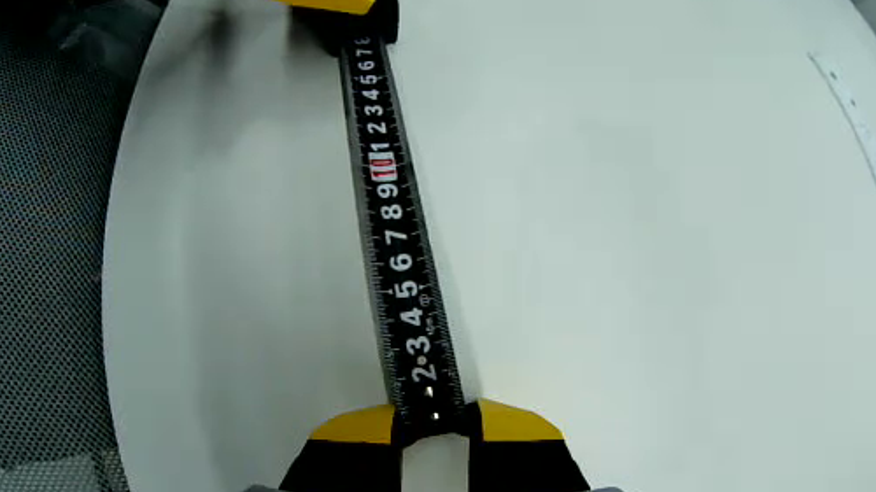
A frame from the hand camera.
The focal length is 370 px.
Judging by the image, how wide do you think the tape measure is? 2.1 centimeters wide.
